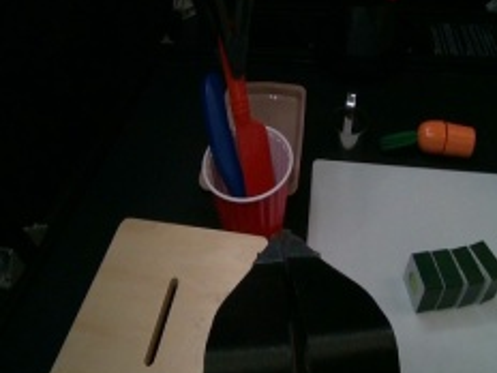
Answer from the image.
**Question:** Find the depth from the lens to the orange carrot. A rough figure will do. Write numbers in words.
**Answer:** four hundred seventy-seven millimetres

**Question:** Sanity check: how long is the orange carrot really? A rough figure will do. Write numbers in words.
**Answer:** seventy-five millimetres

